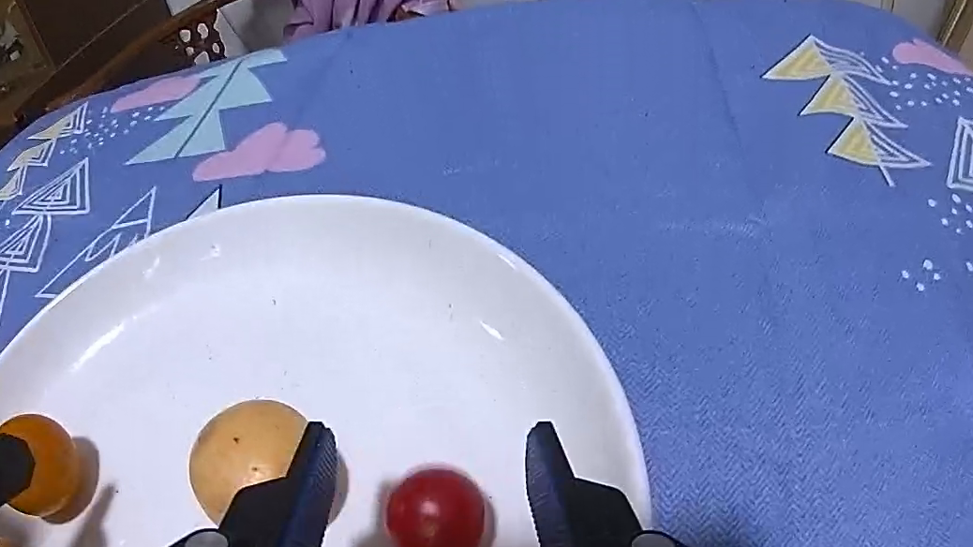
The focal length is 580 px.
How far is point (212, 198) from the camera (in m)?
0.30
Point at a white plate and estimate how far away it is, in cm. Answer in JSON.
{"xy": [400, 327], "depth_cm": 20.0}
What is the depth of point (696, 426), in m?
0.17
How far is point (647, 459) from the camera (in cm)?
16.3
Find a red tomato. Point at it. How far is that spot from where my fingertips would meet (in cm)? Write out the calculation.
Where the fingertips would meet: at (437, 451), depth ≈ 12.9 cm
Red tomato: at (437, 510), depth ≈ 14.0 cm
Forward = object depth - fingertip depth = 14.0 - 12.9 = 1.1 cm
Right of the fingertips ≈ 0.0 cm
Down from the fingertips ≈ 1.9 cm
Straight-line distance = sqrt(forward^2 + right^2 + down^2) = sqrt(1.1^2 + 0.0^2 + 1.9^2) = 2.2 cm
